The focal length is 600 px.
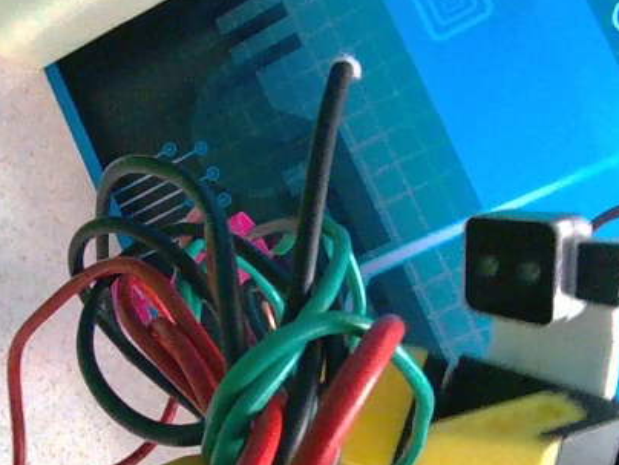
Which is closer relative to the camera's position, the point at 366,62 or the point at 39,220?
the point at 39,220

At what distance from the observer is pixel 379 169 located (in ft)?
2.402

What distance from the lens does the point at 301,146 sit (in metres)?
0.747

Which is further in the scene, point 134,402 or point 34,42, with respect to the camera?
point 34,42

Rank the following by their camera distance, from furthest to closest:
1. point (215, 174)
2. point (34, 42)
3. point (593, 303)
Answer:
point (215, 174), point (34, 42), point (593, 303)

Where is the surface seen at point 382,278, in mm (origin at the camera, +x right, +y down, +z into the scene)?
(86, 56, 729)

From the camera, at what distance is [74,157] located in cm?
70.6

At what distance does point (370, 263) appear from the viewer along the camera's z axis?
73.2 cm

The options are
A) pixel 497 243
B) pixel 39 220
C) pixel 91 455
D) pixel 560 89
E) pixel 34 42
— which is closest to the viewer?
pixel 497 243

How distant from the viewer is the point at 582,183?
2.293 feet

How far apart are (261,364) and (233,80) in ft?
2.384

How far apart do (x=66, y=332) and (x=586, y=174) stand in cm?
57.8

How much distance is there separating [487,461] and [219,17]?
2.330 ft

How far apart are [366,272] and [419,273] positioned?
0.201ft

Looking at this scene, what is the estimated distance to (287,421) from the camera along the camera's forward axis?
0.070 meters

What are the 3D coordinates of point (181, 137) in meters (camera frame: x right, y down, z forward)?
(-0.167, -0.122, 0.771)

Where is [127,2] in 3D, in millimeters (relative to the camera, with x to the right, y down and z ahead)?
(-201, -253, 658)

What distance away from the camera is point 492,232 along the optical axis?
0.241m

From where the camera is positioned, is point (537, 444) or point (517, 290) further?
point (517, 290)

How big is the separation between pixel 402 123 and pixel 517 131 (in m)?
0.129

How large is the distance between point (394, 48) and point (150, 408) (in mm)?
497

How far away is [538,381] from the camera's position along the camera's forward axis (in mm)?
222

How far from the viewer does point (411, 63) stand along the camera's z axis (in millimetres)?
728
